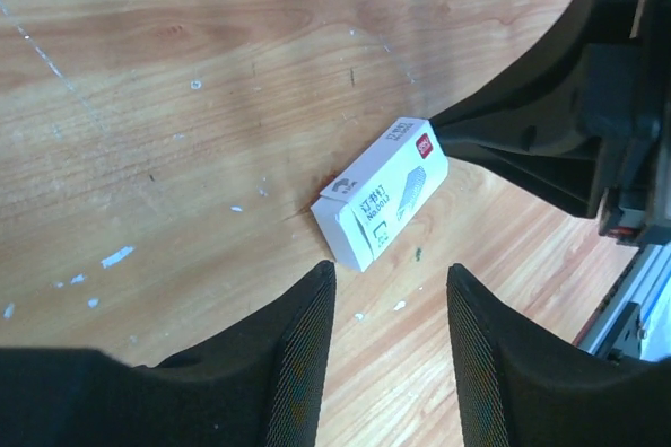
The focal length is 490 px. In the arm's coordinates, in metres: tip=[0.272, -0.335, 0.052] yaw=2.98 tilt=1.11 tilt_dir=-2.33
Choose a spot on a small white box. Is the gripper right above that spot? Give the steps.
Small white box: pixel (371, 200)
Spot straight below the gripper: (299, 256)
Gap right in the picture ≈ 0.018 m
Gap up in the picture ≈ 0.021 m
Picture right, in the arm's axes = (cos(yaw), sin(yaw)) = (cos(2.98), sin(2.98)) = (-0.987, 0.161)
Picture up, in the arm's axes = (-sin(yaw), cos(yaw)) = (-0.161, -0.987)
Move = gap right × picture right + gap up × picture up = 0.018 × (-0.987, 0.161) + 0.021 × (-0.161, -0.987) = (-0.021, -0.018) m
Goal = tip + move = (0.272, -0.335) + (-0.021, -0.018) = (0.251, -0.353) m
Distance to move = √((-0.021)² + (-0.018)²) = 0.028 m
Lined up (within 0.02 m)? 0.028 ≥ 0.02, so no
